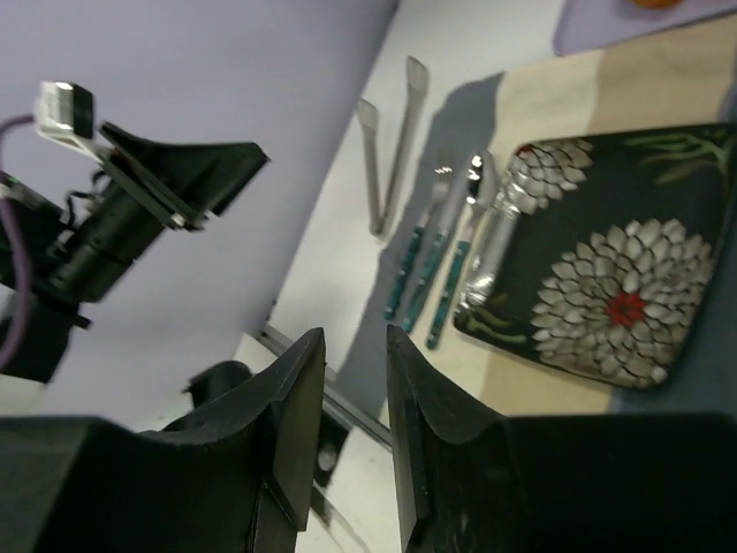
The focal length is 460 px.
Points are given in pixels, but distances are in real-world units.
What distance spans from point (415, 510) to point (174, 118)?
0.776m

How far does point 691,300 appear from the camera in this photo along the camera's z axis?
28.5cm

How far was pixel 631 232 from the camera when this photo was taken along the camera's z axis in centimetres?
33.9

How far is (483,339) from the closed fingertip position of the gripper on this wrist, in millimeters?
265

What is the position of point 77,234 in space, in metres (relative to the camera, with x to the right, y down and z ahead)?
(-0.248, -0.038, 0.382)

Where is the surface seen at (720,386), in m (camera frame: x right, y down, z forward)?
(0.208, 0.063, 0.268)

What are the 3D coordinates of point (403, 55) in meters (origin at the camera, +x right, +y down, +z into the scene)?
(0.053, -0.364, 0.737)

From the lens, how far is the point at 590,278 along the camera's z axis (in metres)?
0.353

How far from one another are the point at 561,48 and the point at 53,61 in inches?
25.88

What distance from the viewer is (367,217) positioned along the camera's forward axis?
64.7 cm

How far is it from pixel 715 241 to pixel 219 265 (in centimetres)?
69.2

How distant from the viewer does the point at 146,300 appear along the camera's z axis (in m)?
0.733

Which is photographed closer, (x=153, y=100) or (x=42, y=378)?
(x=42, y=378)

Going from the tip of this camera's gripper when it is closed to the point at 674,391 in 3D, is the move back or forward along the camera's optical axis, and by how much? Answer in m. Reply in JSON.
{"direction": "forward", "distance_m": 0.135}

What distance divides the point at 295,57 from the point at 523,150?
0.534 m

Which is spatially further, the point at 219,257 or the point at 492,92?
the point at 219,257

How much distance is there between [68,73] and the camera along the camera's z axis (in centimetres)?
63.2

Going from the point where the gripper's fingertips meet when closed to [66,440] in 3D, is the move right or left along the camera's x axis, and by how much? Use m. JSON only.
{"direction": "left", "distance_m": 0.017}

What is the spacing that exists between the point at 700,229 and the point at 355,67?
2.344 ft

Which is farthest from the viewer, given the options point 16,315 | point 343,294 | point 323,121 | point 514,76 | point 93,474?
point 323,121

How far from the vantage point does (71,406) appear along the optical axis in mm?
701

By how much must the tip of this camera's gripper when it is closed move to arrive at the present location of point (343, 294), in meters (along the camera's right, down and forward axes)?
(-0.032, 0.001, 0.477)

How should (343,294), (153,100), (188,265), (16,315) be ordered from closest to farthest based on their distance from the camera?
(16,315) < (343,294) < (153,100) < (188,265)

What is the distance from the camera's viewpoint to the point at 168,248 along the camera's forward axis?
2.419 ft

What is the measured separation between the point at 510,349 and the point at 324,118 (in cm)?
62.4

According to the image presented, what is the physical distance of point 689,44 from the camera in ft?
1.148

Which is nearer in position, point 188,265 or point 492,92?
point 492,92
